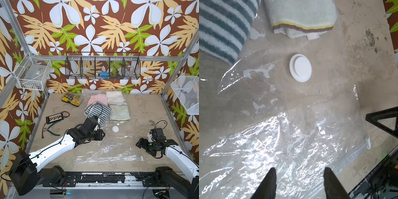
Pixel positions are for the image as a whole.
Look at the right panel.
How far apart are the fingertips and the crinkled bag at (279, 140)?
~0.141 m
